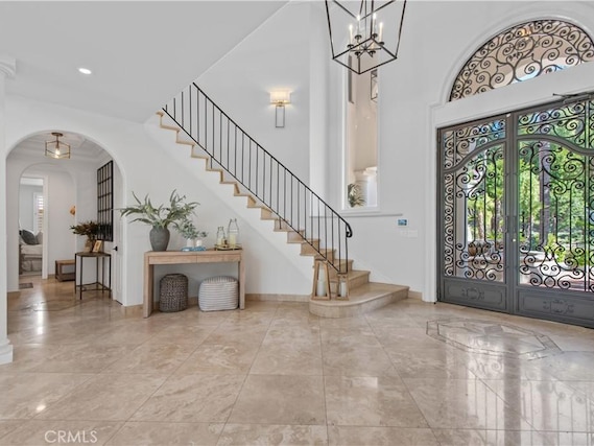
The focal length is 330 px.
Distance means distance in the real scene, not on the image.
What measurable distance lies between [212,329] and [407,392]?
2.32 m

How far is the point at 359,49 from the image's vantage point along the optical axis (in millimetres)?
3719

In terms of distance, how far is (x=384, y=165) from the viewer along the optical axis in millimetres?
5635

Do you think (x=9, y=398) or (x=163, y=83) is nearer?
(x=9, y=398)

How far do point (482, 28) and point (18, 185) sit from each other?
25.8 ft

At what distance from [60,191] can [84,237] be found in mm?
1725

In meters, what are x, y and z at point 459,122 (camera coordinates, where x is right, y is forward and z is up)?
(2.39, 4.77, 1.47)

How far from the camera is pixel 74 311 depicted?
4634 mm

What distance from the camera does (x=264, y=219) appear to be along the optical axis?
17.1ft

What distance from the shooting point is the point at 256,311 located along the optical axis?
15.1 feet

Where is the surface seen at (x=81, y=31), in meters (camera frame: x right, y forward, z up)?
(-1.67, 2.56, 1.49)

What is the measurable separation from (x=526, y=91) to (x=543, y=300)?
8.67ft

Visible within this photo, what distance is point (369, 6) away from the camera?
19.6 feet

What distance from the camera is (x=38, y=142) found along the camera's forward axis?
5752mm

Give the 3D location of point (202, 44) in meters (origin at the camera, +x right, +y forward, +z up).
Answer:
(-0.79, 2.73, 1.49)

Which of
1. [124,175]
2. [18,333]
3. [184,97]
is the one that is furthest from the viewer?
[184,97]

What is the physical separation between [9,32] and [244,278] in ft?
11.8

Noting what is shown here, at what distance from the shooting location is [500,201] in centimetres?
443

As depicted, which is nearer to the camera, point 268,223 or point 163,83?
point 163,83

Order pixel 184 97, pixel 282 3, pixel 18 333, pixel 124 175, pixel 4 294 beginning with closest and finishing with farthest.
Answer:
pixel 282 3 < pixel 4 294 < pixel 18 333 < pixel 124 175 < pixel 184 97

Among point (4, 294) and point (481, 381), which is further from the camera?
point (4, 294)

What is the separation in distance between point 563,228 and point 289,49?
5580 millimetres

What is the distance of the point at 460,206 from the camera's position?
189 inches
